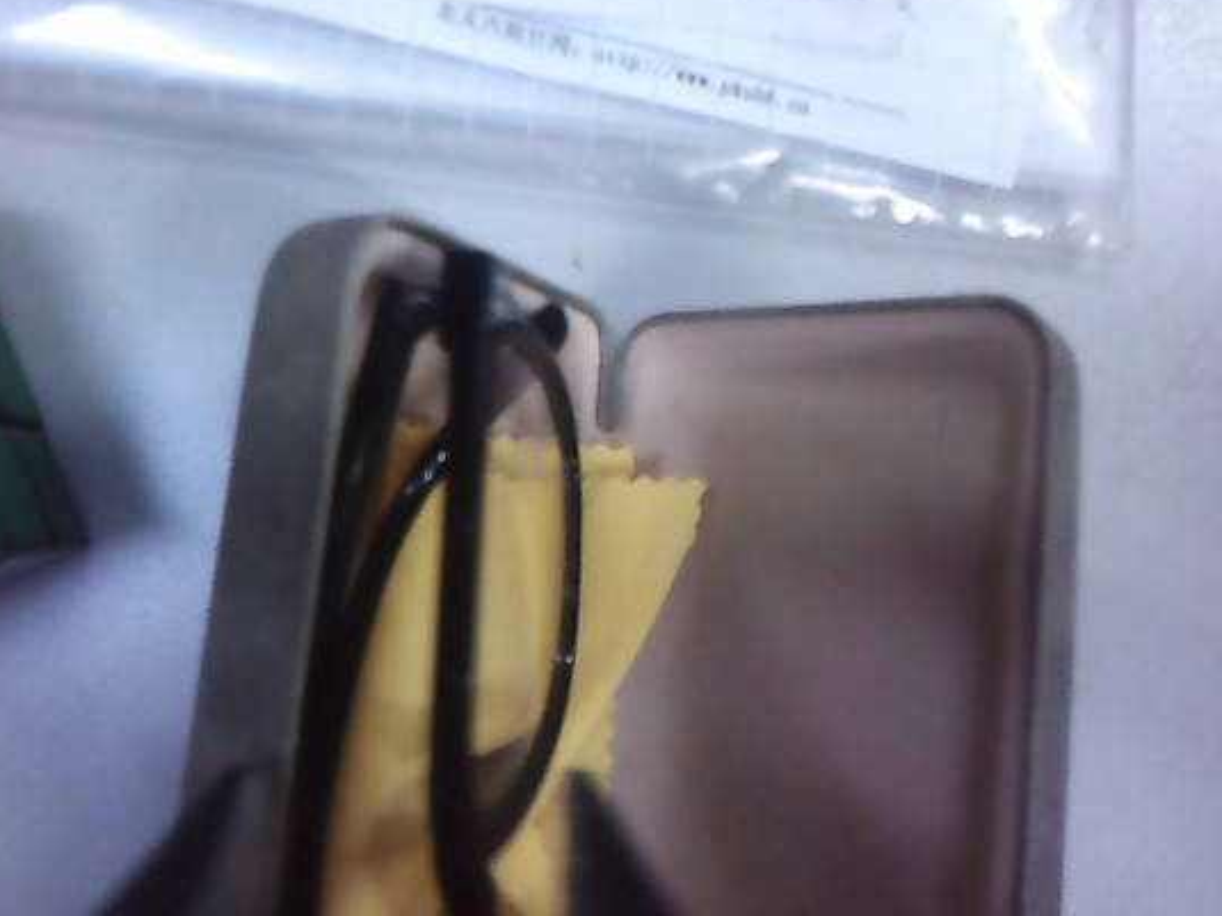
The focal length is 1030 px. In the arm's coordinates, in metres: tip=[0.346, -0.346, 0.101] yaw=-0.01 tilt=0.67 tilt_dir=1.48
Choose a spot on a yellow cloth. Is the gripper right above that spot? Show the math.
Yellow cloth: pixel (640, 521)
Going straight down, the gripper lands at: (412, 747)
Offset right in the picture ≈ 0.030 m
Offset up in the picture ≈ 0.025 m
Picture right, in the arm's axes = (cos(yaw), sin(yaw)) = (cos(-0.01), sin(-0.01)) = (1.000, -0.010)
Picture up, in the arm's axes = (-sin(yaw), cos(yaw)) = (0.010, 1.000)
Move = offset right × picture right + offset up × picture up = 0.030 × (1.000, -0.010) + 0.025 × (0.010, 1.000) = (0.030, 0.025) m
Goal = tip + move = (0.346, -0.346) + (0.030, 0.025) = (0.376, -0.321) m
Length of the move = √(0.030² + 0.025²) = 0.039 m
Lined up (within 0.02 m)? 0.039 ≥ 0.02, so no
